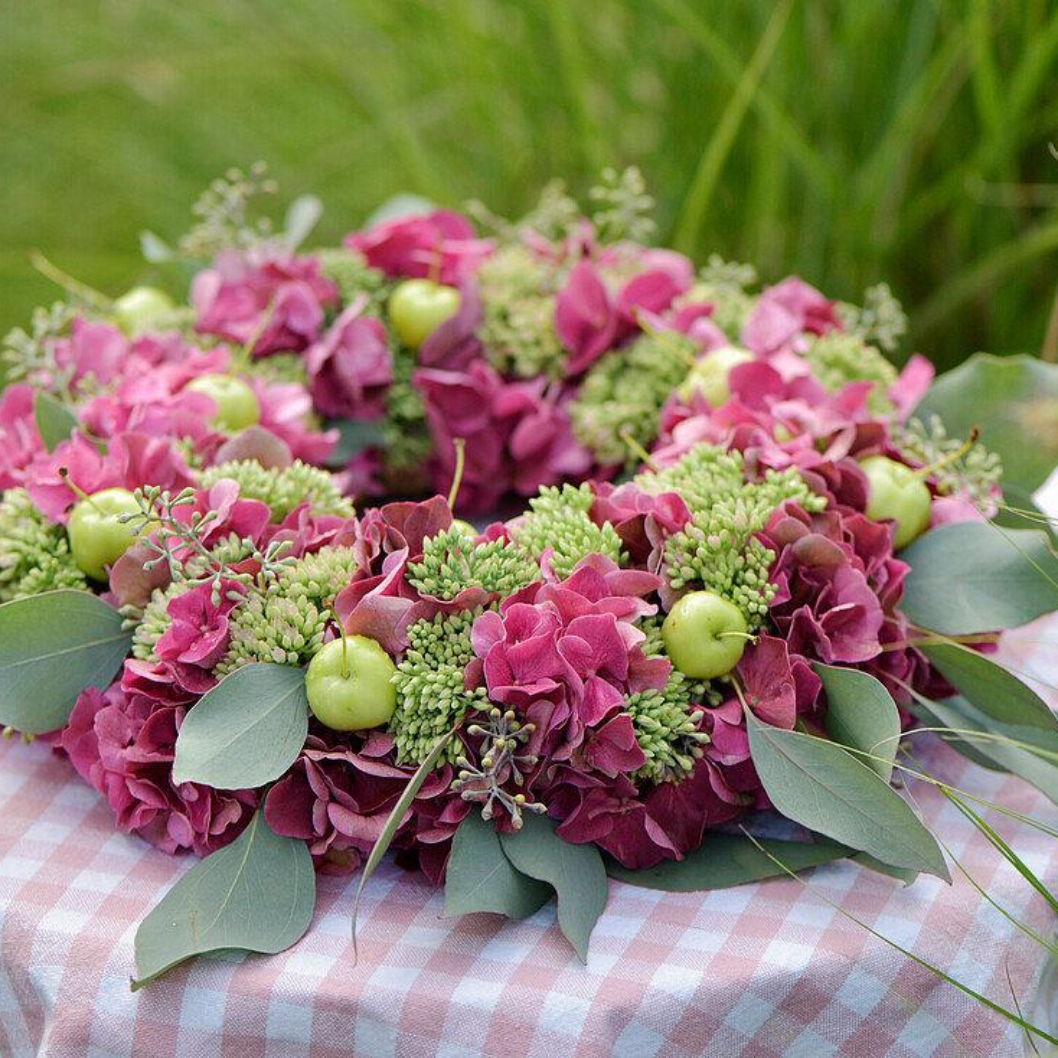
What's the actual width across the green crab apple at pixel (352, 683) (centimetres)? Looks like 2.6 cm.
